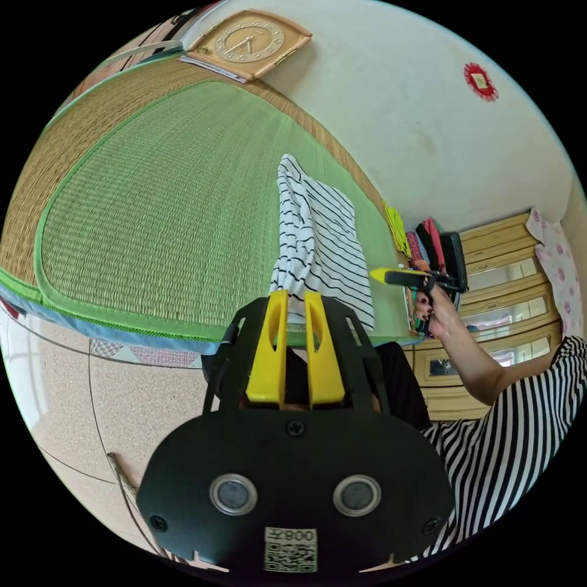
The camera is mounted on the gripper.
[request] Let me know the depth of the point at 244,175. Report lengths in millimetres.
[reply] 217 mm.
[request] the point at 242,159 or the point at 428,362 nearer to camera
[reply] The point at 242,159.
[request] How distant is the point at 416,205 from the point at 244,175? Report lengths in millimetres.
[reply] 1254 mm.
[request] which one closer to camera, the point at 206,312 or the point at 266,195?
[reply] The point at 206,312.
